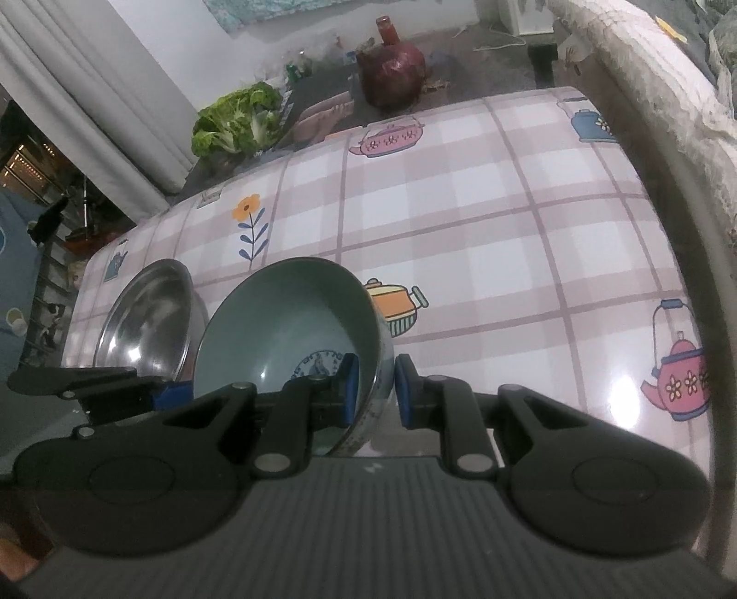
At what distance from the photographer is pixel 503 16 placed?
1242 millimetres

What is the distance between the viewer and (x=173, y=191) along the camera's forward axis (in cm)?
148.8

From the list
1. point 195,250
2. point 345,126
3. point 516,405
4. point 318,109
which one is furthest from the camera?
point 318,109

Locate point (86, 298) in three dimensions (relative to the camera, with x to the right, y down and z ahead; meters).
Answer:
(-0.483, 0.032, 0.432)

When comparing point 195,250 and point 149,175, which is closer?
point 195,250

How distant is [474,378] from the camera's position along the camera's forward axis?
180 mm

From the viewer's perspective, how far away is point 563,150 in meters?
0.231

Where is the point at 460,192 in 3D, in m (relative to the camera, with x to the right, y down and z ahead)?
(0.066, -0.066, 0.248)

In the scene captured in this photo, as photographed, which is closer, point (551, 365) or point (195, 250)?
point (551, 365)

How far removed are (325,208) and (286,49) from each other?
72.78 inches

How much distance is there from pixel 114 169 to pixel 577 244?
1698 mm

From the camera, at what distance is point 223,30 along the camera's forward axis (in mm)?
1454

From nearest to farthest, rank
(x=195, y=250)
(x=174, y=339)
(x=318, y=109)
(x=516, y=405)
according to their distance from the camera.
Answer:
1. (x=516, y=405)
2. (x=174, y=339)
3. (x=195, y=250)
4. (x=318, y=109)

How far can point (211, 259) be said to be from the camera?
1.056ft

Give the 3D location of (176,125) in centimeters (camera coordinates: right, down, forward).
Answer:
(-96.4, -76.1, 136.7)

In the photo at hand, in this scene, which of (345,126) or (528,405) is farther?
(345,126)

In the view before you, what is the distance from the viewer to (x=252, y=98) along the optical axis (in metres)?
0.469

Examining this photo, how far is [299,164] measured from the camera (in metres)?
0.344

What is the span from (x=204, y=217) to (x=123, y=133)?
1.335 metres

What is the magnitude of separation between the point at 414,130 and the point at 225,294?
0.765ft

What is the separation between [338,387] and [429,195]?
19.4cm

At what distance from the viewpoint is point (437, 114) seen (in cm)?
31.0

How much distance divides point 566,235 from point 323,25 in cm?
187.3
